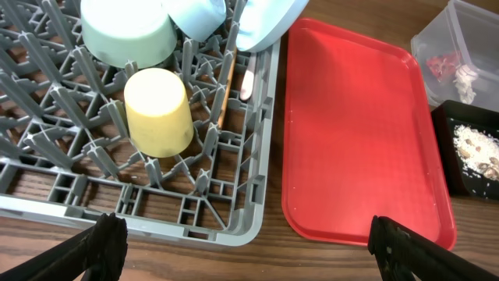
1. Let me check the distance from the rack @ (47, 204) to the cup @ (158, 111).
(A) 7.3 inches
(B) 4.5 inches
(B)
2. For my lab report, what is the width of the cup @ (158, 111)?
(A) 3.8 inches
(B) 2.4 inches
(B)
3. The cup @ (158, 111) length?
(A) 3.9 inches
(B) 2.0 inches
(A)
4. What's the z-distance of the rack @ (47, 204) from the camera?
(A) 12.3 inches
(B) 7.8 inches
(B)
